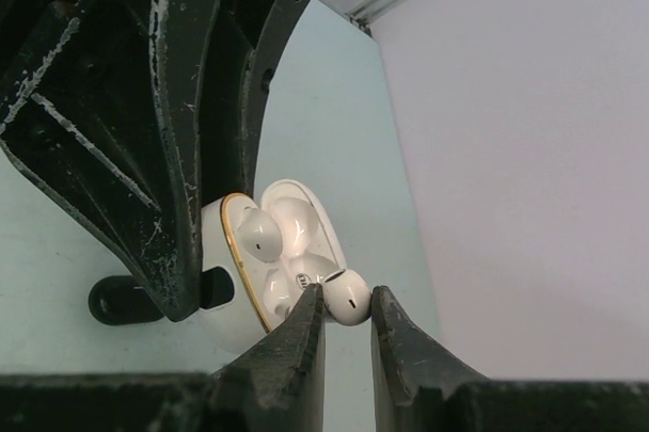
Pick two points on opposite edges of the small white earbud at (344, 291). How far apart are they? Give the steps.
True size ~ 1.8 cm
Opposite edges: (335, 272), (360, 322)
Size in pixels = sqrt((360 - 335)**2 + (322 - 272)**2) = 56 px
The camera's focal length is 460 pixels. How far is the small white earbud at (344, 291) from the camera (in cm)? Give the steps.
Distance = focal length * true size / size in pixels = 460 * 1.8 / 56 = 14.8 cm
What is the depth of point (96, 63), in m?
0.13
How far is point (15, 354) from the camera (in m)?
0.31
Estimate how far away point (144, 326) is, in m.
0.39
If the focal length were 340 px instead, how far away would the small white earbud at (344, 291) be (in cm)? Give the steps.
Distance = focal length * true size / size in pixels = 340 * 1.8 / 56 = 10.9 cm
